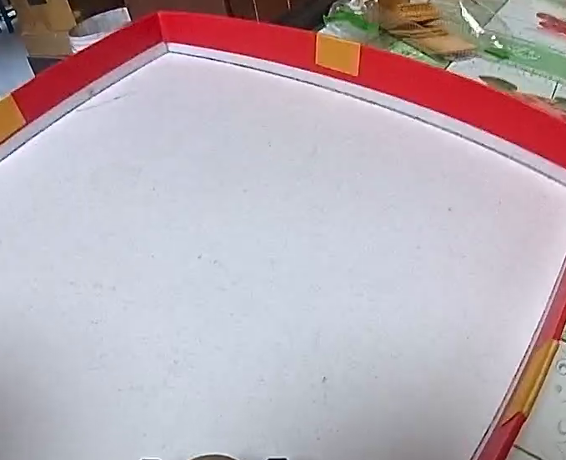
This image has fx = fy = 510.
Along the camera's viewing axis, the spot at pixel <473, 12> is thirty-eight centimetres out.
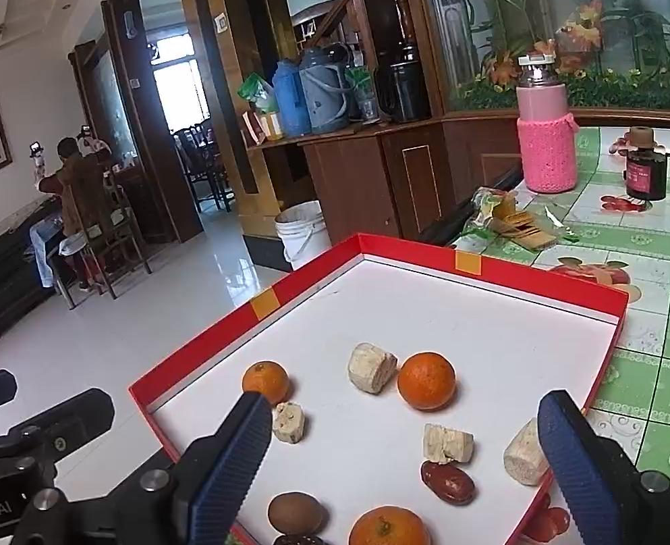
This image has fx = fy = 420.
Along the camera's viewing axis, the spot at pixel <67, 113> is three hundred eighty-four centimetres out.
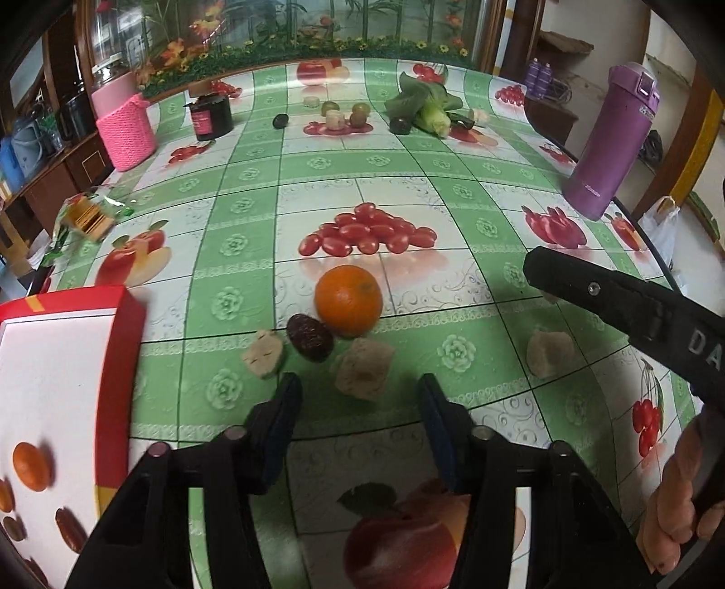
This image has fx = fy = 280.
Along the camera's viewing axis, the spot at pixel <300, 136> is twenty-eight centimetres out.
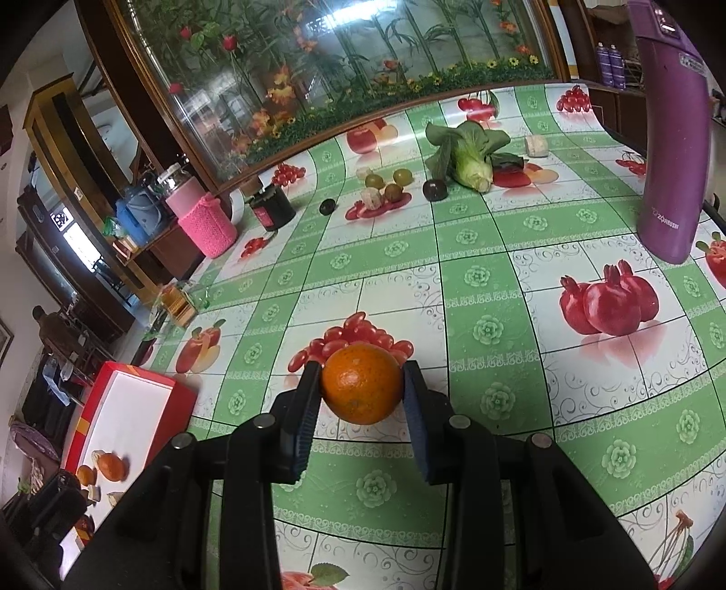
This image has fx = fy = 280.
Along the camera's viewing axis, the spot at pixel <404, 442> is fourteen centimetres out.
